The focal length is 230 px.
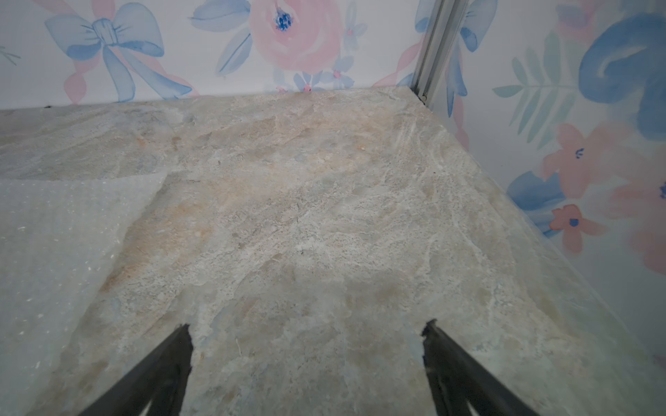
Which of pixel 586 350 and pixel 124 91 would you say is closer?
pixel 586 350

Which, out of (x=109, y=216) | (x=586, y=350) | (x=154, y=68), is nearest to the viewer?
(x=586, y=350)

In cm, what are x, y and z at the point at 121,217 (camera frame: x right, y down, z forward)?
(-19.1, 0.9, 22.6)

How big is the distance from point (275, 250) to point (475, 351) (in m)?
0.17

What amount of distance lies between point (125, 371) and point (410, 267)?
0.715 ft

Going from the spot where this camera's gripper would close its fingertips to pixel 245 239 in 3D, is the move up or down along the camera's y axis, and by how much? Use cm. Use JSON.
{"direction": "up", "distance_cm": 2.4}

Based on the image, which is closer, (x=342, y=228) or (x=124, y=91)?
(x=342, y=228)

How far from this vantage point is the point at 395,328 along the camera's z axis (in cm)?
17.4

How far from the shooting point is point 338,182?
269mm

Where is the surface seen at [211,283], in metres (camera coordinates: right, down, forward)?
(-0.087, 0.057, 0.189)

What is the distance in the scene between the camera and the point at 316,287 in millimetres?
190

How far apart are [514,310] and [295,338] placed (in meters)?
0.17

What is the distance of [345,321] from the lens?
0.573ft

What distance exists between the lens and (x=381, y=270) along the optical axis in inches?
7.94

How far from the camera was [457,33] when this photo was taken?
1.226ft

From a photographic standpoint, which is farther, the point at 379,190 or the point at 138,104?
the point at 138,104

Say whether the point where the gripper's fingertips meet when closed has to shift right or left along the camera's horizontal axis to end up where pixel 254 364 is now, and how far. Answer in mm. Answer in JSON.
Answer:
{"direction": "left", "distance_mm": 43}

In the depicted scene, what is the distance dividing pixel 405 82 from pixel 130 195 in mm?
469

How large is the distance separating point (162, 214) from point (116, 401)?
0.661ft

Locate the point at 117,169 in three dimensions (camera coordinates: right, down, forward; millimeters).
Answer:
(-234, -43, 272)

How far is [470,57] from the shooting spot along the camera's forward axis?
0.35 metres

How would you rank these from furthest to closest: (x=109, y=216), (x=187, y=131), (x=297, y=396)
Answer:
(x=187, y=131) > (x=109, y=216) > (x=297, y=396)

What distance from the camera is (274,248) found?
0.21 meters

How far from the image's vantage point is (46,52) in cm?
33.0

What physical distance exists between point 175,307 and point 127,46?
378 mm

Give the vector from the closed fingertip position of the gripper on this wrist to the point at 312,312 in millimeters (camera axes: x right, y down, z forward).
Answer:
(-6, 24, 82)

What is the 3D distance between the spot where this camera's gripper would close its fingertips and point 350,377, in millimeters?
82
